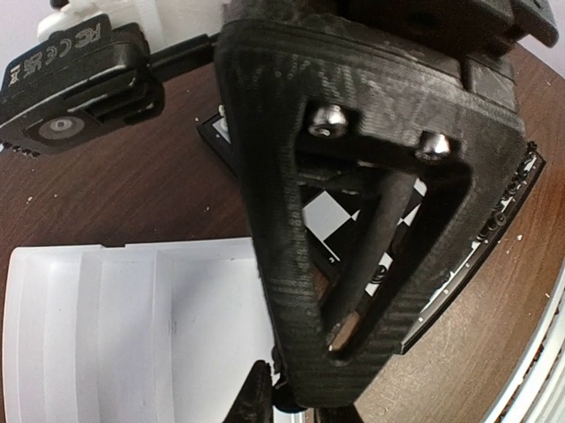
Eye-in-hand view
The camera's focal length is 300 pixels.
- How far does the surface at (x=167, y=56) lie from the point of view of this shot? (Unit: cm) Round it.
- Roughly 7cm from the viewpoint.
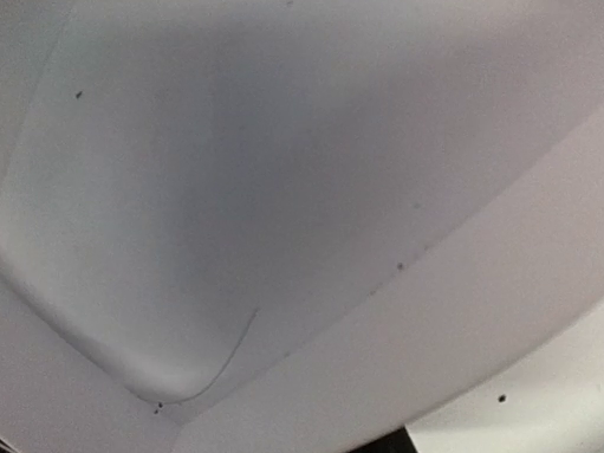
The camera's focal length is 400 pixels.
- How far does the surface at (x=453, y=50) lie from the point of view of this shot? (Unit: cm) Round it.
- Roughly 5cm from the viewpoint.
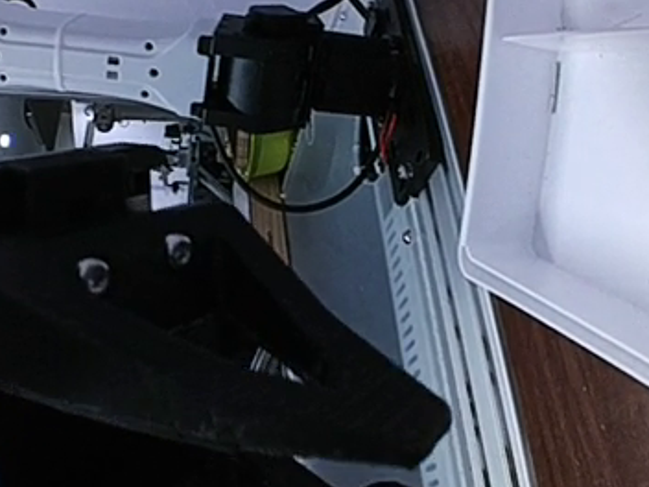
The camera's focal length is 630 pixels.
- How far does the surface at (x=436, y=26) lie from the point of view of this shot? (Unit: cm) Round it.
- Roughly 41cm from the viewpoint.
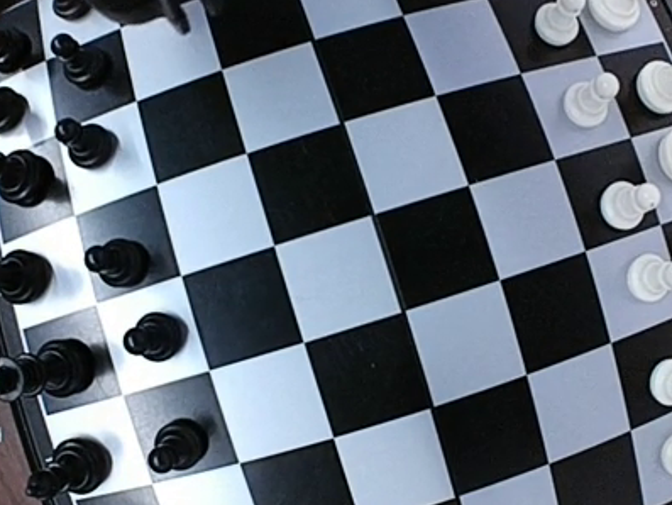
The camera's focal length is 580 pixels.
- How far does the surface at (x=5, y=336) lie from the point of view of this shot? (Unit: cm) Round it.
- Roughly 18cm from the viewpoint.
